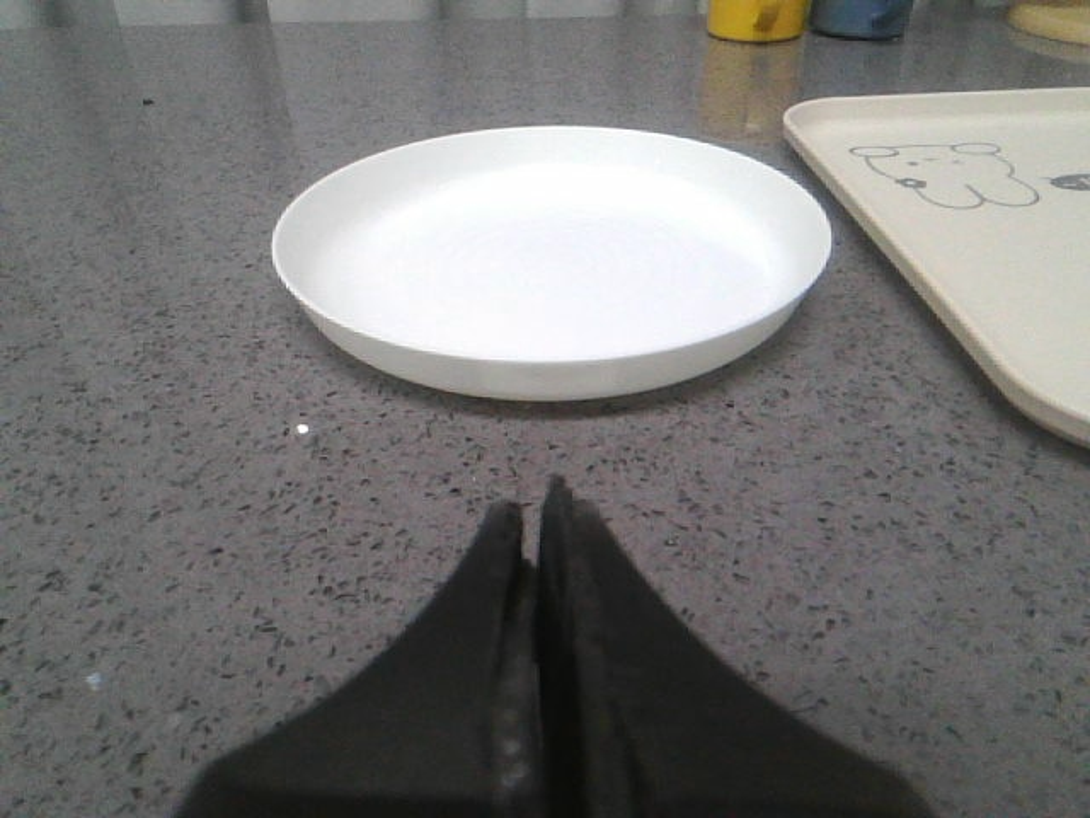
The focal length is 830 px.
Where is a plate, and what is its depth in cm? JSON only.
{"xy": [550, 263], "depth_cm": 30.3}
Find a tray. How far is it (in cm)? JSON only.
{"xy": [966, 186], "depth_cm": 35.0}
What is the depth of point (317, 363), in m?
0.250
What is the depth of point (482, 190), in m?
0.357
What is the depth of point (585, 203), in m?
0.350
